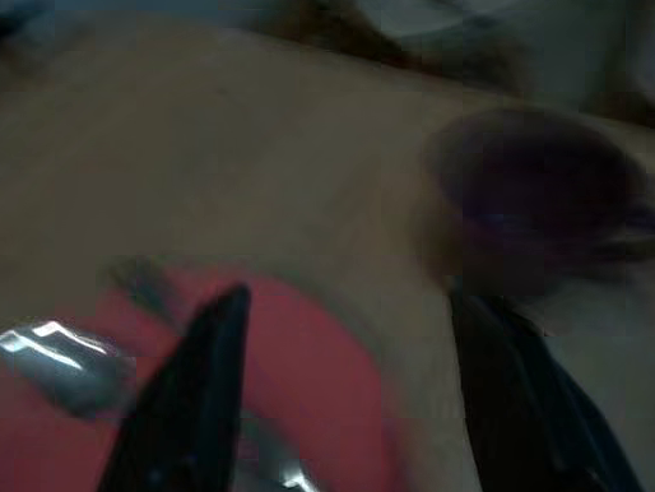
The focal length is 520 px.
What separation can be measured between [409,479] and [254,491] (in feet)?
0.212

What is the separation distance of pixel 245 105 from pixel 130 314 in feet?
0.643

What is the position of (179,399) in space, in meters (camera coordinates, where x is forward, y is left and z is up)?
(0.073, 0.021, -0.022)

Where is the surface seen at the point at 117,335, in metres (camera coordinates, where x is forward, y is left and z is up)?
(0.257, 0.105, -0.045)

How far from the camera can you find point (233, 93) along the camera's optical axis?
40.4cm

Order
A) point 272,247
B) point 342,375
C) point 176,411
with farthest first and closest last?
point 272,247, point 342,375, point 176,411

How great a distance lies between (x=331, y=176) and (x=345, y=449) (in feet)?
0.579

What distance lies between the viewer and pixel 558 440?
6.9cm

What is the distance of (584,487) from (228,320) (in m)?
0.058

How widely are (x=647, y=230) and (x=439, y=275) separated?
11.8 centimetres

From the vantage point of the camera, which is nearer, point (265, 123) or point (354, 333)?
point (354, 333)

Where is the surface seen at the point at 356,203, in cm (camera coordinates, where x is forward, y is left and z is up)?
(32.3, -1.7, 2.6)

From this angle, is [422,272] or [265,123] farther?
[265,123]

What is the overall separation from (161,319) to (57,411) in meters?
0.061

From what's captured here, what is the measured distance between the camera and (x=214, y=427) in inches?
3.01

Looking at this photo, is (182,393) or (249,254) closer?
(182,393)

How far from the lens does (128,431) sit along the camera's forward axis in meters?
0.070

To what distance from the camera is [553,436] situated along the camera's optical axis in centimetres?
6.9

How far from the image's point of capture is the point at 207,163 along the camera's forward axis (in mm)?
355

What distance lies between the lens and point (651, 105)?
378mm

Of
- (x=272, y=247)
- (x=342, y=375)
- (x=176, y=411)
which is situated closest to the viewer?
(x=176, y=411)

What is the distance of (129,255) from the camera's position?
300 millimetres

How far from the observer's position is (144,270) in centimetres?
29.0
